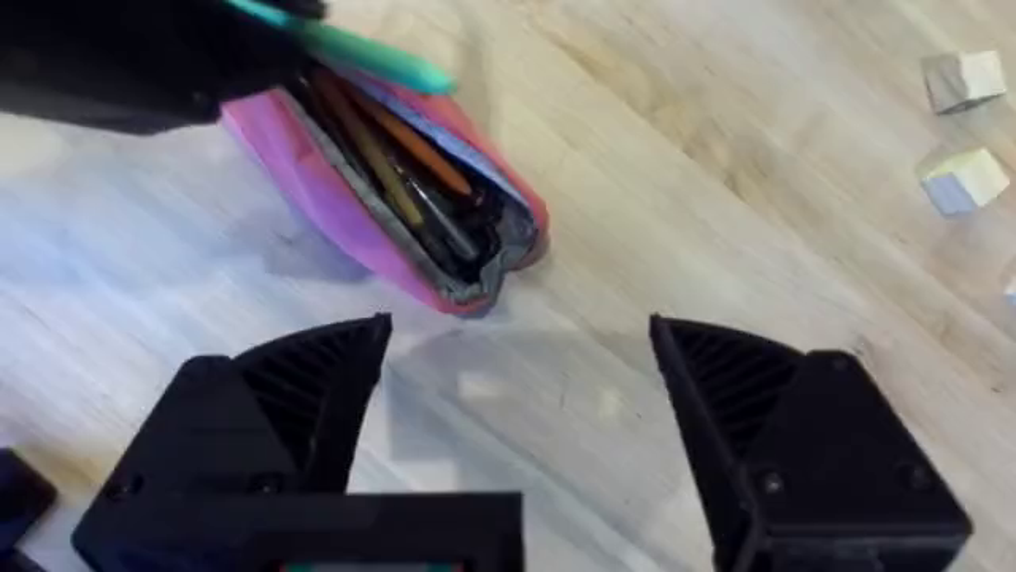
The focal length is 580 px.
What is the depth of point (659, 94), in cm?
39.6
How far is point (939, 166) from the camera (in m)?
0.401
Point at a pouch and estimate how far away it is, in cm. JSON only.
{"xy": [273, 121], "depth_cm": 29.6}
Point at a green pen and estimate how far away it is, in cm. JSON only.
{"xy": [337, 45], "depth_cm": 18.5}
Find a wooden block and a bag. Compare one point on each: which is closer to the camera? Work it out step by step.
Wooden block: pixel (964, 77), depth ≈ 38.4 cm
Bag: pixel (442, 239), depth ≈ 33.5 cm
Compare the depths: 33.5 < 38.4
Closer to the camera: bag
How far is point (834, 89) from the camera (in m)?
0.407
